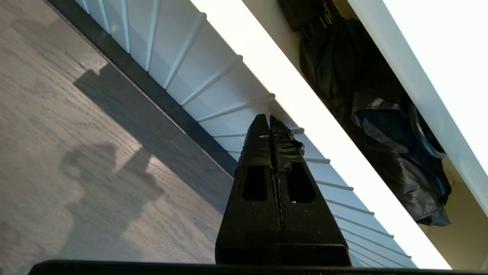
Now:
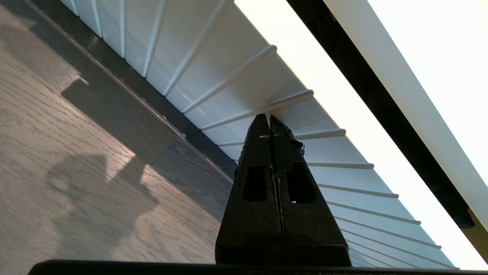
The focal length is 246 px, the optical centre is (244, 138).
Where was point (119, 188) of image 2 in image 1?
[128, 177]
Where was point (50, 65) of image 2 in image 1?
[66, 59]
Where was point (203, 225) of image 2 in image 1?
[205, 214]
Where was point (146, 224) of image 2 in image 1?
[152, 211]
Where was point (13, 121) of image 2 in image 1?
[31, 111]
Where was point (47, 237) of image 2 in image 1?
[61, 220]
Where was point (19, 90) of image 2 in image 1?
[37, 82]
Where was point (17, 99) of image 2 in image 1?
[35, 90]
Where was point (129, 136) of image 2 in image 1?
[138, 127]
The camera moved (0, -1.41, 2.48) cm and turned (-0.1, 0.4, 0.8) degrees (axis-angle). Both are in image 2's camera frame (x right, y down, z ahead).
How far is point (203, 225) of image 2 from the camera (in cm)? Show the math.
Match in image 1: (205, 214)
Lens distortion: small
Corrected for the turn = (205, 214) rotated by (0.1, -0.4, -0.8) degrees = (204, 214)
Shift in y = 214 - 225 = -11 px
Pixels from centre = 214 - 138 = 76 px
Depth = (focal length × move down - pixels from centre × move ahead) / shift = (246 × (-1.41) - 76 × 2.48) / (-11) = (-346.86 - 188.48) / (-11) = -535.34 / (-11) = 48.7 cm
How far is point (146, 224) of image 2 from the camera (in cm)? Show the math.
Match in image 1: (152, 211)
Lens distortion: small
Corrected for the turn = (152, 211) rotated by (0.1, -0.4, -0.8) degrees = (151, 212)
Shift in y = 212 - 224 = -12 px
Pixels from centre = 212 - 138 = 74 px
Depth = (focal length × move down - pixels from centre × move ahead) / shift = (246 × (-1.41) - 74 × 2.48) / (-12) = (-346.86 - 183.52) / (-12) = -530.38 / (-12) = 44.2 cm
